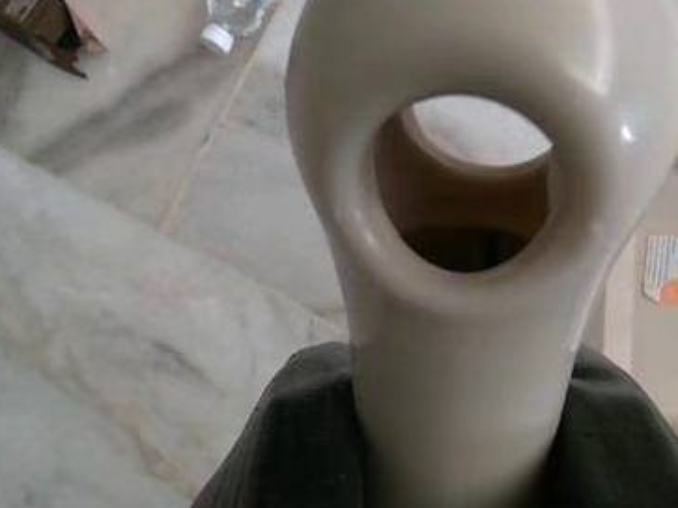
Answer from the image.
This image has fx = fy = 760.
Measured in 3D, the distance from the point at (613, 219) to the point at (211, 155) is 683 millimetres.
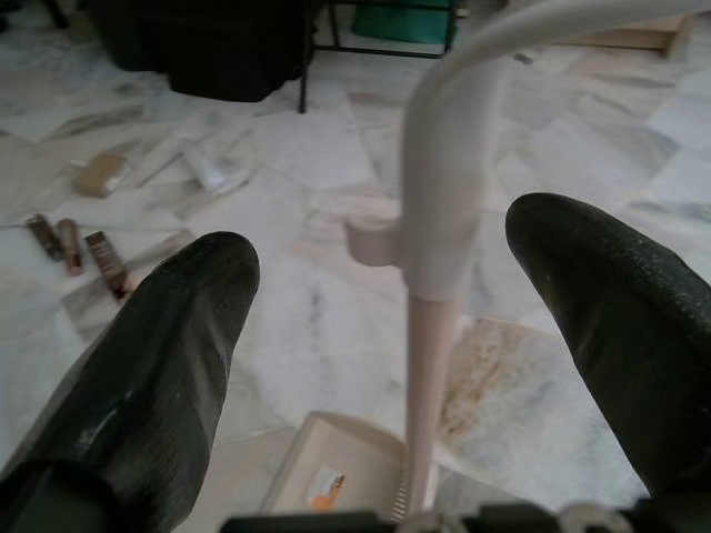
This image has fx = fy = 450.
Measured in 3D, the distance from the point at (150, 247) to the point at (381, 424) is 656 millimetres.
